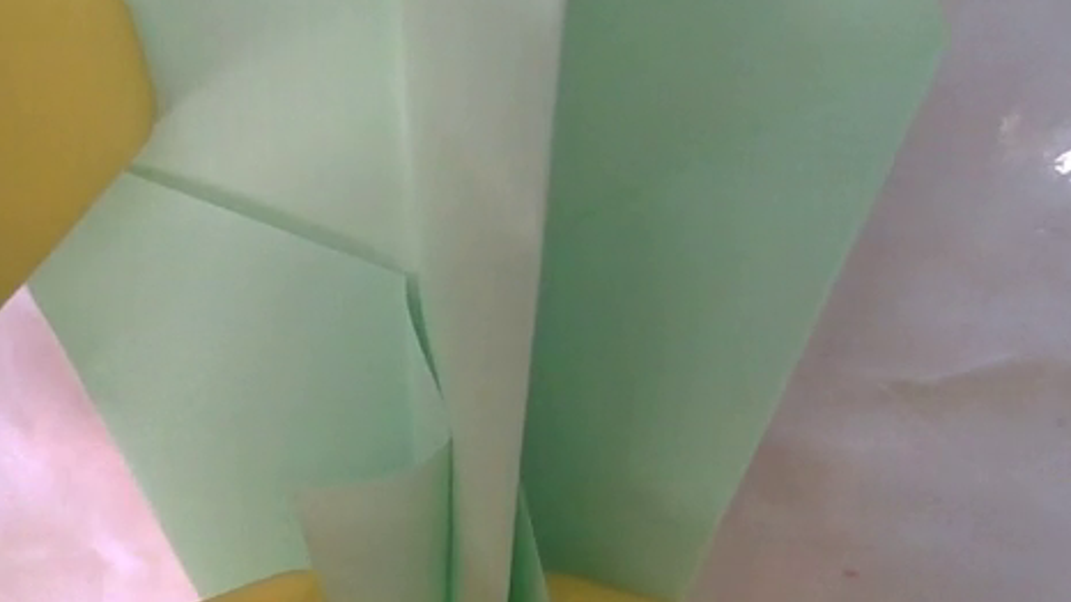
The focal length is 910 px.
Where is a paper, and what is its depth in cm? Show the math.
Location: (752, 19)
Edges: (554, 136), (886, 168)
Apparent span = √((886 − 554)² + (168 − 136)²) = 334 px
Real span ≈ 3.2 cm
Depth = focal length × real span ÷ apparent span = 910 × 3.2 ÷ 334 = 8.7 cm
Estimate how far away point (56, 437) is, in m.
0.130
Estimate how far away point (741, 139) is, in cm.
8.9
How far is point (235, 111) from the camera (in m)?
0.107
